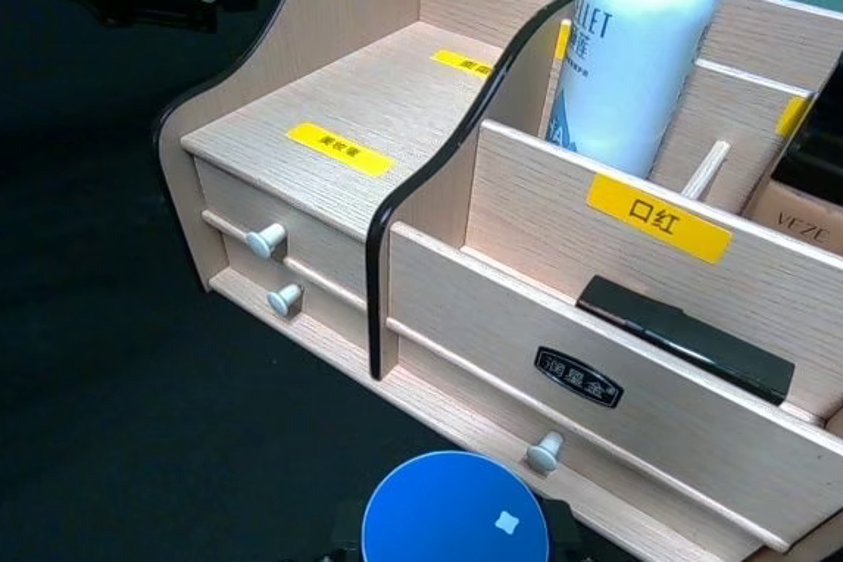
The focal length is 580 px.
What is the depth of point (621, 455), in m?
0.198
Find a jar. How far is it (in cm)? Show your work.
Position in the image: (455, 543)
Edge pixels: (361, 546), (547, 558)
Span in pixels = √((547 - 361)² + (558 - 546)²) = 186 px
Physical span ≈ 4.8 cm
Depth = focal length · physical span / span in pixels = 580 · 4.8 / 186 = 15.0 cm
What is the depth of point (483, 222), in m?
0.247
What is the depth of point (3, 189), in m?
0.349
